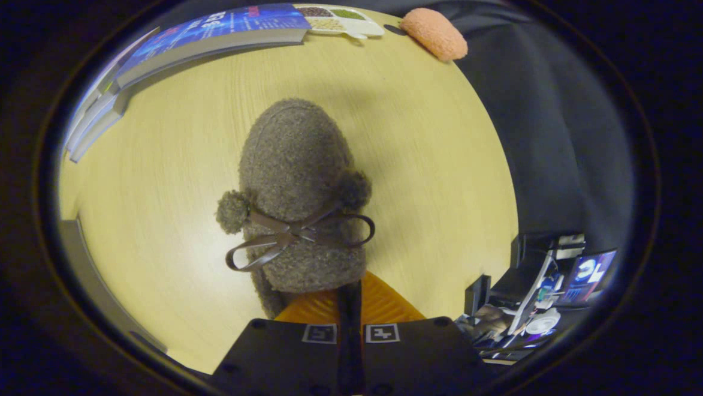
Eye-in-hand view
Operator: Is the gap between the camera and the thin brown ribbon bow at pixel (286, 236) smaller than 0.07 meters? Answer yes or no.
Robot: no
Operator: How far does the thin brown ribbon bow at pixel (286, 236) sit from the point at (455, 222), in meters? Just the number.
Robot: 0.226
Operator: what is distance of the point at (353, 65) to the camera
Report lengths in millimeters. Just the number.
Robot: 216
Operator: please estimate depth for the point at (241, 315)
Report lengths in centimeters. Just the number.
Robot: 12.8
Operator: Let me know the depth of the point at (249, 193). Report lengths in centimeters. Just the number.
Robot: 10.4
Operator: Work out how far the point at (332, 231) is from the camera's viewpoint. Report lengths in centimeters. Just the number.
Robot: 9.9
